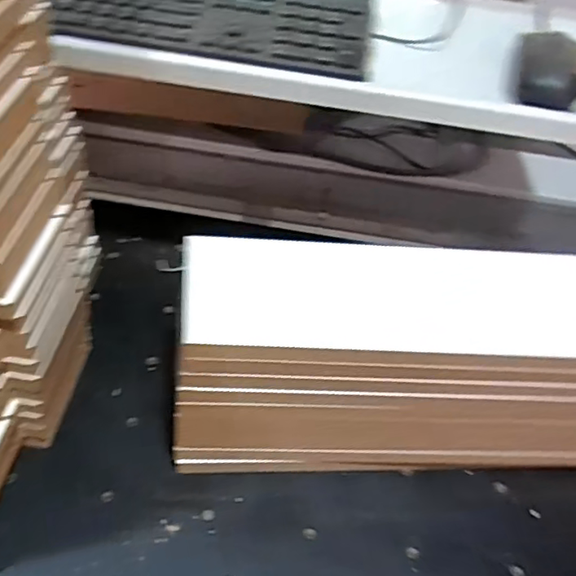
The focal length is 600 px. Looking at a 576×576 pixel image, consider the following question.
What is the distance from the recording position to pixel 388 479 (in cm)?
52.9

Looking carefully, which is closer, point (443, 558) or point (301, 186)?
point (443, 558)

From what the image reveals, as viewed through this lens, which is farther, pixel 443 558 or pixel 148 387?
pixel 148 387

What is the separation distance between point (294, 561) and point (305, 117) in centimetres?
44.5

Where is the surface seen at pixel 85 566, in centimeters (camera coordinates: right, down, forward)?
(-15.3, 21.0, 42.0)

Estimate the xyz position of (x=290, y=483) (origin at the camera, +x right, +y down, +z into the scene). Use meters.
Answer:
(0.000, 0.168, 0.499)

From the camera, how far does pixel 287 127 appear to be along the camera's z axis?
65.8 centimetres

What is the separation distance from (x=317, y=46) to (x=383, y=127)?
248mm

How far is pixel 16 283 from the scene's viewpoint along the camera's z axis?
1.305ft

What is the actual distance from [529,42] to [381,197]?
239mm

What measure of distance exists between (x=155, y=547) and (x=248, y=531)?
2.94 inches

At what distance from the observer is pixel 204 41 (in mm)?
516

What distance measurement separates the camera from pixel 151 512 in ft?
1.511

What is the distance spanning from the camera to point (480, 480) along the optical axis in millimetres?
537

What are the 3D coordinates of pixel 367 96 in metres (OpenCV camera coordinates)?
(0.060, -0.152, 0.505)

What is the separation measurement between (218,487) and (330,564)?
0.107m

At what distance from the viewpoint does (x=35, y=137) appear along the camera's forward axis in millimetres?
401

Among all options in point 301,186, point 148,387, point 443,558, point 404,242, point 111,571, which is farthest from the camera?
point 404,242

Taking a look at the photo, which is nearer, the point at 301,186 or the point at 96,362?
the point at 96,362

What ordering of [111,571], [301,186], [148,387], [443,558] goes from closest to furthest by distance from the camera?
1. [111,571]
2. [443,558]
3. [148,387]
4. [301,186]

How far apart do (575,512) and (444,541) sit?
0.403 feet

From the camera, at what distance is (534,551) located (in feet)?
1.616

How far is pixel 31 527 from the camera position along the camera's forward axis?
1.428 feet
